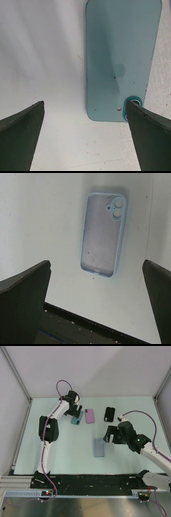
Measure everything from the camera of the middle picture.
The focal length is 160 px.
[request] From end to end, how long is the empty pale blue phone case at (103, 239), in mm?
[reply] It comes to about 152 millimeters.
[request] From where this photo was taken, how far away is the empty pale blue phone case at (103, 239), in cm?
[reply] The camera is 30.4 centimeters from the empty pale blue phone case at (103, 239).
